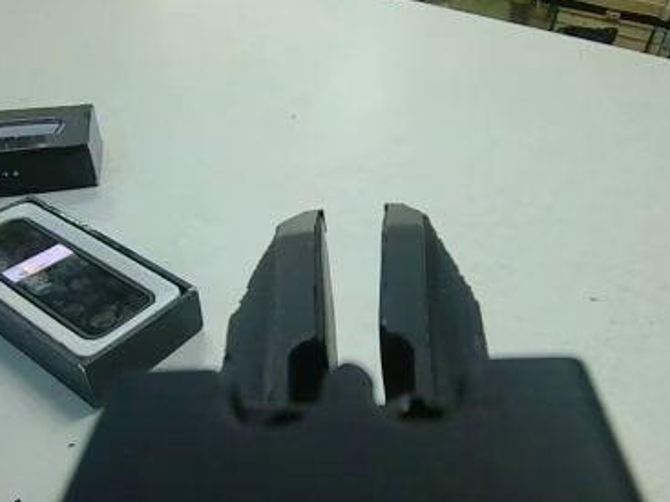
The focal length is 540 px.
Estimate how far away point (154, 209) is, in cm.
28.2
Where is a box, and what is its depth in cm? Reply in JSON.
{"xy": [84, 360], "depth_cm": 17.5}
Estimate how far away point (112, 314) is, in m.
0.19
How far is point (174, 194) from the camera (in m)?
0.29
